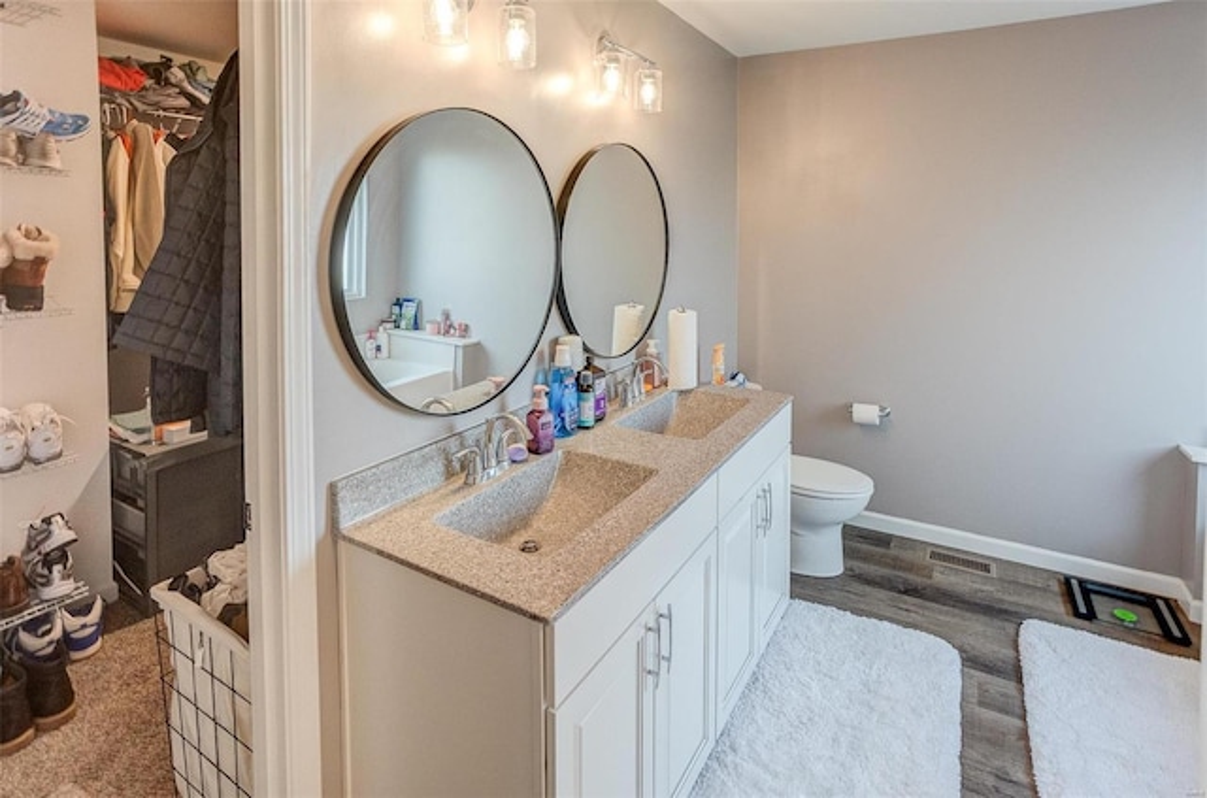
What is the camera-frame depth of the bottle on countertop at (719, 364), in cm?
297.2
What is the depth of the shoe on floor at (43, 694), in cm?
205.7
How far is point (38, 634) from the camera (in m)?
2.094
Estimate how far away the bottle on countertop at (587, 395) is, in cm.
215.0
